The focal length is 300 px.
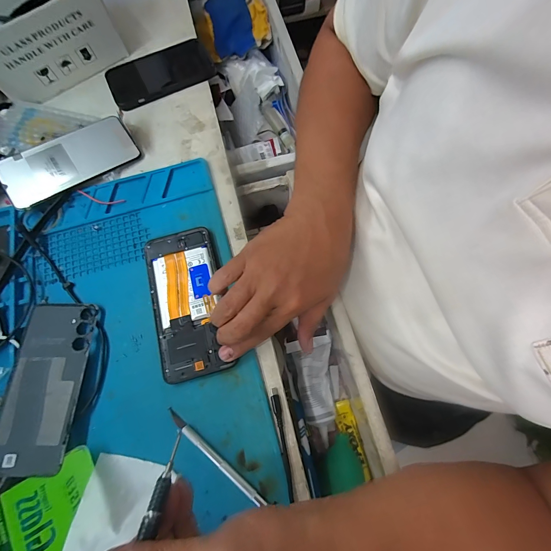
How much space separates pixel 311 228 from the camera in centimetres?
26.6

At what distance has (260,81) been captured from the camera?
491 mm

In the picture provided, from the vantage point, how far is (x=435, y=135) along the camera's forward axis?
204 mm

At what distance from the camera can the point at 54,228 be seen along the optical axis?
362mm

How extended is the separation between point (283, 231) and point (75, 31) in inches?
16.13

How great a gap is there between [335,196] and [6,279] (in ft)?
1.239

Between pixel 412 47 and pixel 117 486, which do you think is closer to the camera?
pixel 412 47

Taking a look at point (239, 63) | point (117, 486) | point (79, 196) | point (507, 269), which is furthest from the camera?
point (239, 63)

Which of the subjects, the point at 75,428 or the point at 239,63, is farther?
the point at 239,63

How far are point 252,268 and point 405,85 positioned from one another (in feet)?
0.629

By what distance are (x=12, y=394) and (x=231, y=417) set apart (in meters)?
0.217

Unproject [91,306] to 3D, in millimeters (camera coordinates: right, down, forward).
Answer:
(-200, 33, 323)

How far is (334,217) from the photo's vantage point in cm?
27.2

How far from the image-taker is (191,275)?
32.9 cm

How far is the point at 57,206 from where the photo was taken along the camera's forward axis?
0.368 m

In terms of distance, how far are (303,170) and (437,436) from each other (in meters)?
0.408

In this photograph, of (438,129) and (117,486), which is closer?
(438,129)

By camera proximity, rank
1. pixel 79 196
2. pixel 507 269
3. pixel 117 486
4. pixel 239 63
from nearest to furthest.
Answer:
pixel 507 269, pixel 117 486, pixel 79 196, pixel 239 63

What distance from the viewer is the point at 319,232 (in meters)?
0.265

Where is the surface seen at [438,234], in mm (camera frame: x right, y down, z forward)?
(120, -30, 218)

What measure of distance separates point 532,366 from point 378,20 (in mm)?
296

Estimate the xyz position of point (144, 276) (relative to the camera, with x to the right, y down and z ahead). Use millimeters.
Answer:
(-149, 1, 338)

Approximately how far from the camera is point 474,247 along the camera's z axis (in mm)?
199
